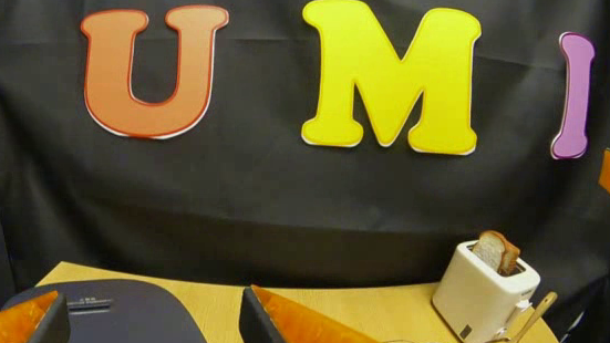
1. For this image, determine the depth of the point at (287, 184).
About 63.3cm
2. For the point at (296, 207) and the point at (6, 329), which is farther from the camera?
The point at (296, 207)
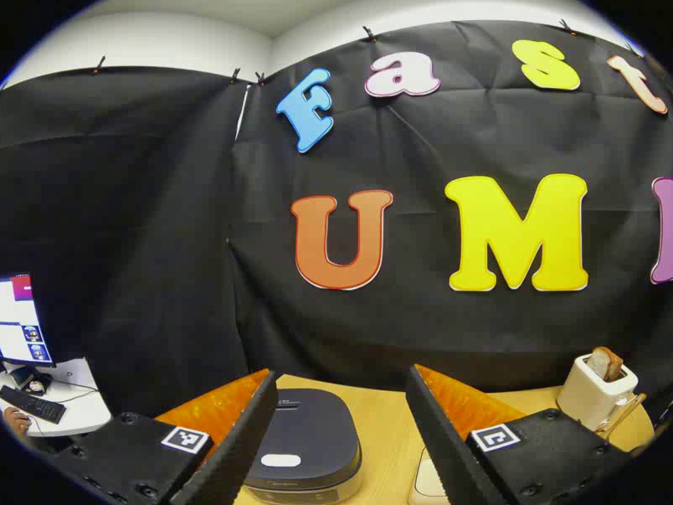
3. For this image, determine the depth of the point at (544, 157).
About 42.0cm
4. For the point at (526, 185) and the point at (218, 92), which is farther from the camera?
The point at (218, 92)
